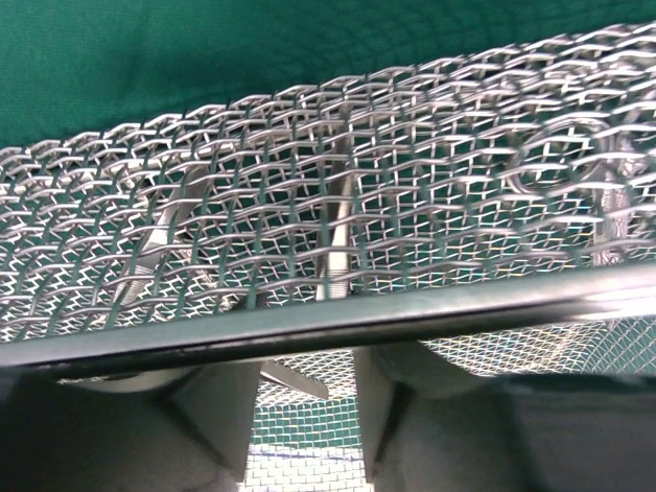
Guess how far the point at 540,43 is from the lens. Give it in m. 0.081 m.
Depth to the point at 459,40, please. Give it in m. 0.089 m.
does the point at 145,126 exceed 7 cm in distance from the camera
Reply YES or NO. YES.
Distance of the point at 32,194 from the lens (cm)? 8.4 cm.
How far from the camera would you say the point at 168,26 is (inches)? 3.3 in.
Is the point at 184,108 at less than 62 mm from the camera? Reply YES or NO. NO.
